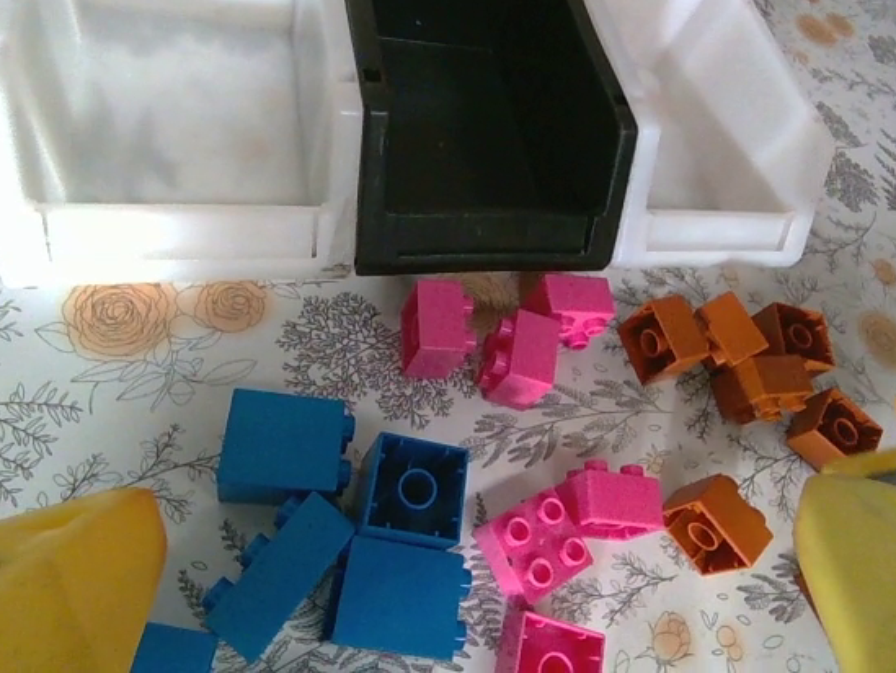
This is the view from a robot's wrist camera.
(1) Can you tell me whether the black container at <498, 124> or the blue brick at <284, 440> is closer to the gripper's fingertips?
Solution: the blue brick
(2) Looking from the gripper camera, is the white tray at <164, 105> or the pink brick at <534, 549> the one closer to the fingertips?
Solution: the pink brick
